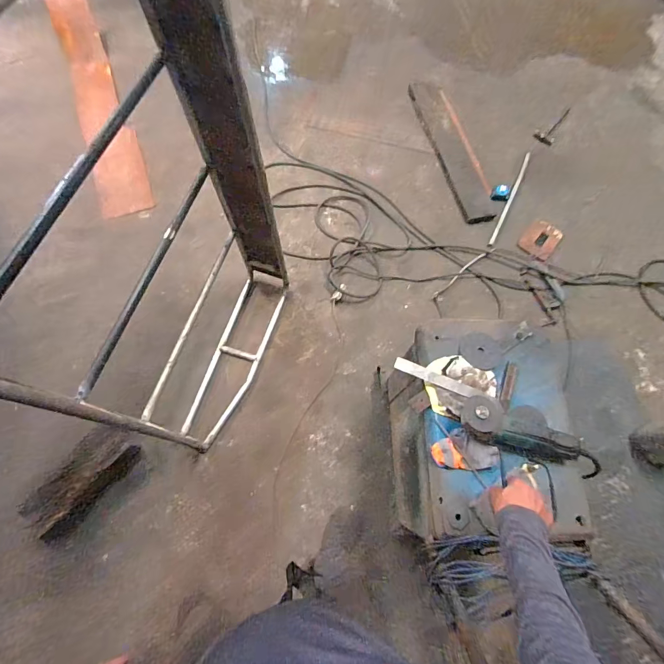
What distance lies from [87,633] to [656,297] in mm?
2593

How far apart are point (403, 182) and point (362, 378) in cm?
111.6

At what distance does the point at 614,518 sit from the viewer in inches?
55.40

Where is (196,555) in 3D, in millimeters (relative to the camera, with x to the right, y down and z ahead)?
(-501, 828, 1367)

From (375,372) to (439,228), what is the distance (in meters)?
0.86

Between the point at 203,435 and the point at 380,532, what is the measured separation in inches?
29.91

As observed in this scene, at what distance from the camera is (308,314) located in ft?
5.43

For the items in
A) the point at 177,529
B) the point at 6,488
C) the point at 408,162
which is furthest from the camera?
the point at 408,162

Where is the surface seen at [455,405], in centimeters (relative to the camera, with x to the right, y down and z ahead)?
(29.6, 17.7, 88.6)

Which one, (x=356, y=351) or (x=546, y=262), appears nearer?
(x=356, y=351)

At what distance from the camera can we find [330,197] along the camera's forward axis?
1880 millimetres

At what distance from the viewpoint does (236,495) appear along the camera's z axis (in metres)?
1.42

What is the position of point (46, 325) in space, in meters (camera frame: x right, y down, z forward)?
(-1.377, -0.032, 1.779)

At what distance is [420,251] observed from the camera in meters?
1.72

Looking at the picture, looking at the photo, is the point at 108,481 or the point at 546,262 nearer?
the point at 108,481

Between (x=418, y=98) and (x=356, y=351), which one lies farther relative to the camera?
(x=418, y=98)

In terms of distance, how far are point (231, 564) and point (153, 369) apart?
90.0cm

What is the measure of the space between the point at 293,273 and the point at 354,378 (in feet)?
1.97

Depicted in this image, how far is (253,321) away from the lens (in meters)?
1.64

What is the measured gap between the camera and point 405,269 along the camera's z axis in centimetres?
172.2

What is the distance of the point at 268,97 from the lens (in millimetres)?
2158

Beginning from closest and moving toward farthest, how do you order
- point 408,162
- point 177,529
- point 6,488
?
point 177,529, point 6,488, point 408,162

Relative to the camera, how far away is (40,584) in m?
1.30
